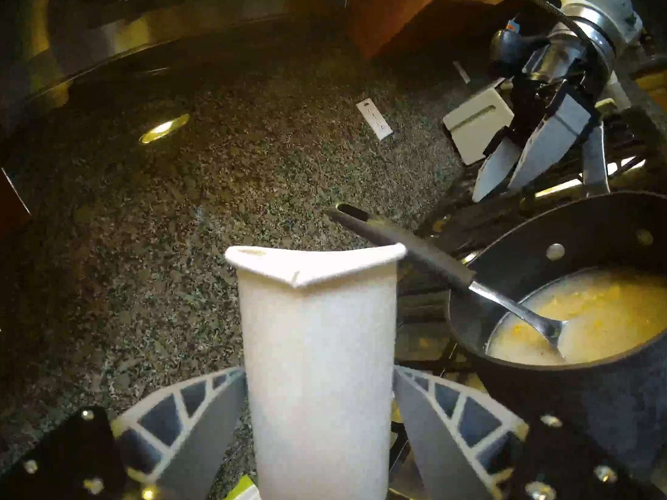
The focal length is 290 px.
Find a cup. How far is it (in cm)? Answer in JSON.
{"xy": [317, 387], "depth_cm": 8.9}
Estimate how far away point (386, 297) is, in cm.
9.5
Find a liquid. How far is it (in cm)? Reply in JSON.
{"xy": [609, 318], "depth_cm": 15.5}
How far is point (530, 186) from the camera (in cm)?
48.4
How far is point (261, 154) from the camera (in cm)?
55.3
